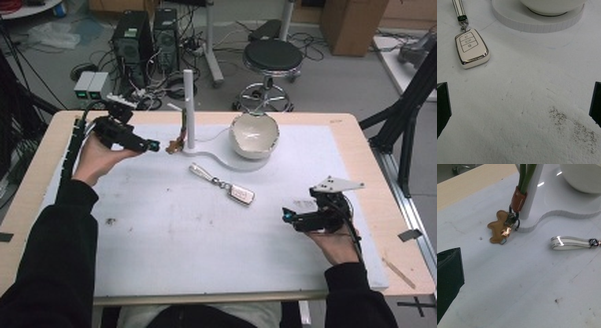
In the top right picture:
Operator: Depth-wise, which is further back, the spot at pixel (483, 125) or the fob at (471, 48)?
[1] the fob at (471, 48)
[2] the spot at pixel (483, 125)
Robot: 1
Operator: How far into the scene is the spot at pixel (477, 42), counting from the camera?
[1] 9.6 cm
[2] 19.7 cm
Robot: 2
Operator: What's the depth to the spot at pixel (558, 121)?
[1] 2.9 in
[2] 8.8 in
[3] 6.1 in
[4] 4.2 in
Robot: 3
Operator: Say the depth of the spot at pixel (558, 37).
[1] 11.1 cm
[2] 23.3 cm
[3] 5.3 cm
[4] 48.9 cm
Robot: 2
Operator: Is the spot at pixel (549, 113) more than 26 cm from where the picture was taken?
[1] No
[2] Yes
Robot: 1
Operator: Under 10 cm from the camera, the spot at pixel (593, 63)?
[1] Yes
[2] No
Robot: 2
